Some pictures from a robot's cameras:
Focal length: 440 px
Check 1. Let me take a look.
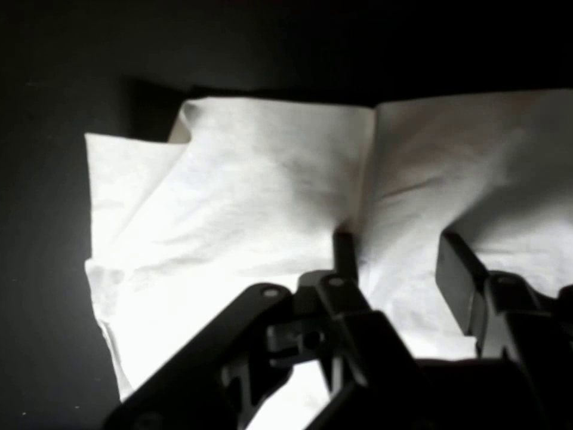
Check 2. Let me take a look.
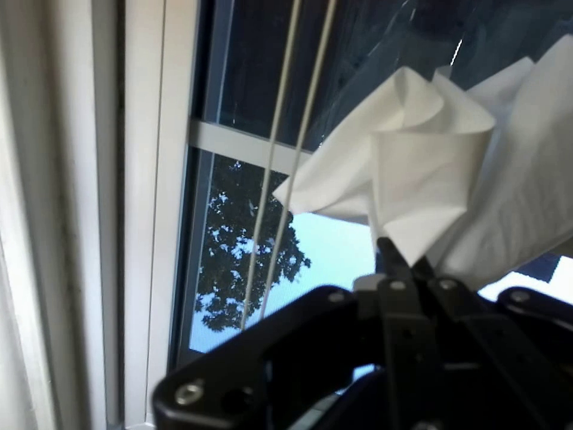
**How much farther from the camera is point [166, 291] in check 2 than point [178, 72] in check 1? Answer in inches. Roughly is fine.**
6

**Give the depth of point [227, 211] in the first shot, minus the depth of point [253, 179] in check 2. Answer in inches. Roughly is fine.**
-4

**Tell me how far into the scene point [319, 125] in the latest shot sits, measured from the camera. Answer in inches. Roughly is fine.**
9

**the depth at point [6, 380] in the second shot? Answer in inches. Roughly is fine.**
11

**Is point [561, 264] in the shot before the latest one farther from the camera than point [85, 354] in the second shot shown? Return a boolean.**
false

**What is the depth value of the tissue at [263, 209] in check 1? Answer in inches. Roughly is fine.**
6

